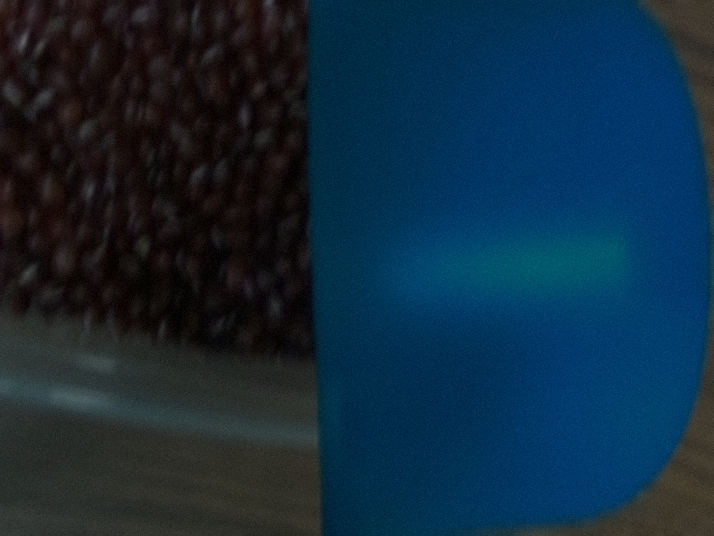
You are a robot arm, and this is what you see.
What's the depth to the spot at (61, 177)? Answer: 8.0 in
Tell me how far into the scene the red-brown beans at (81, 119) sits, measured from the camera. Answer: 7.9 in
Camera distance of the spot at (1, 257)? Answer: 7.9 in
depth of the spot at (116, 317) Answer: 8.4 in
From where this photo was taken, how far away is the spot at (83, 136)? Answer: 8.0 in
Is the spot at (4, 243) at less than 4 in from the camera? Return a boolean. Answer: false
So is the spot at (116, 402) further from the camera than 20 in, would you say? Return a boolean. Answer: false
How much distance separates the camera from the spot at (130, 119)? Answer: 8.2 in
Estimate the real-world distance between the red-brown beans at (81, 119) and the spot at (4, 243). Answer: 1.3 in
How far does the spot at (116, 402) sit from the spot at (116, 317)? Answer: 1.0 in
